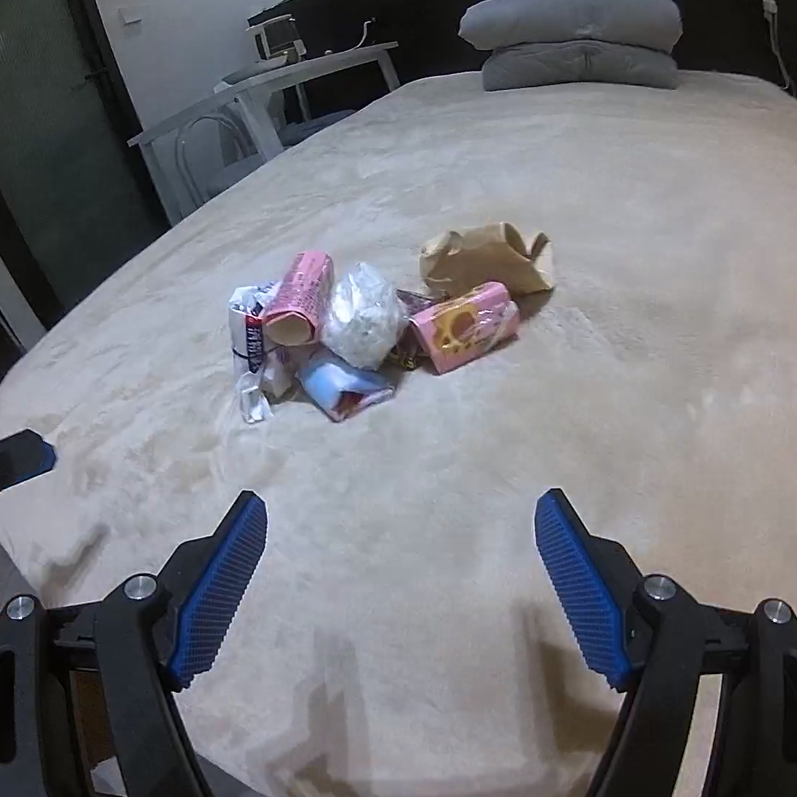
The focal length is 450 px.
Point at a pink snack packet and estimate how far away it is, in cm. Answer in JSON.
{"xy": [294, 314], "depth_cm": 25.2}
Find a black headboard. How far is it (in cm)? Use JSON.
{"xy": [416, 0], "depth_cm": 131.8}
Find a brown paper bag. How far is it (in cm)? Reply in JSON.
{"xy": [457, 261], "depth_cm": 30.6}
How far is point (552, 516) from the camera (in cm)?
10.5
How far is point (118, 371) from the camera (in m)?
0.37
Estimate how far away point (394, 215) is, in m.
0.46
